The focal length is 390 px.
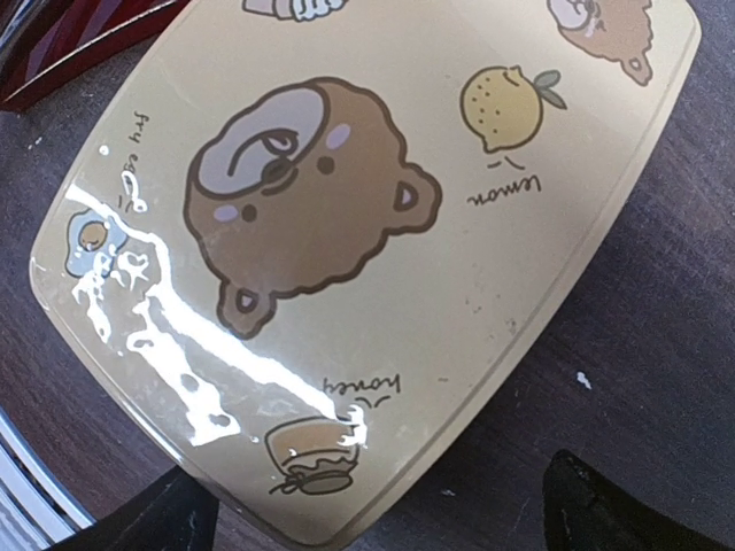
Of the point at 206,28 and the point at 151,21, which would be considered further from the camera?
the point at 151,21

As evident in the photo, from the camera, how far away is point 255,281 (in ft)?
0.254

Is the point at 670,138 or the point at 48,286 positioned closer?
the point at 48,286

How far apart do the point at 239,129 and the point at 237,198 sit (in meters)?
0.016

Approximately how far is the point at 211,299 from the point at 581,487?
9.2cm

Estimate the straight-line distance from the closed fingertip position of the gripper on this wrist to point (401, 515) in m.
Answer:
0.046

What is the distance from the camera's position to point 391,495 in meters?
0.073

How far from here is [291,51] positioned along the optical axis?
0.257 feet

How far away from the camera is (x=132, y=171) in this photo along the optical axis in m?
0.079

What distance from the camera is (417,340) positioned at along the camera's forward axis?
7.5 centimetres

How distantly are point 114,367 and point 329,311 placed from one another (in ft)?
0.183

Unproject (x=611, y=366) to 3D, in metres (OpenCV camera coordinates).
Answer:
(0.090, 0.035, 0.125)

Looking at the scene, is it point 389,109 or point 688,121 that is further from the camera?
point 688,121

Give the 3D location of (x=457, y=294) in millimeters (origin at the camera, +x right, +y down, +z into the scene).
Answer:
(16, 4, 74)

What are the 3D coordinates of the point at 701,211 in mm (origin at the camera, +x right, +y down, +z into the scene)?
(145, -27, 129)

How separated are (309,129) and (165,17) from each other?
0.126 meters

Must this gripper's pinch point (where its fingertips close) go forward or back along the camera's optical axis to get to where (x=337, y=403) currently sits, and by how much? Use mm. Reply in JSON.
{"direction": "back", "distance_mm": 17}

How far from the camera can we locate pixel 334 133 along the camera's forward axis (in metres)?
0.078

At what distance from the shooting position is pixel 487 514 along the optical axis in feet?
0.400

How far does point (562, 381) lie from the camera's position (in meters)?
0.125

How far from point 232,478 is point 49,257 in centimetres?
7.4

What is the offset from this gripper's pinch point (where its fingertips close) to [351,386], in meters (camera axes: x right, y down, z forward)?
(-0.006, -0.032, -0.017)

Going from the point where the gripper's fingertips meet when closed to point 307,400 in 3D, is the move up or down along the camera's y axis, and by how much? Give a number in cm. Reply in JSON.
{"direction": "up", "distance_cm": 2.9}

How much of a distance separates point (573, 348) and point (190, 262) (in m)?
0.125

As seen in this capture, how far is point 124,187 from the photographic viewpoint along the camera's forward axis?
3.12 inches
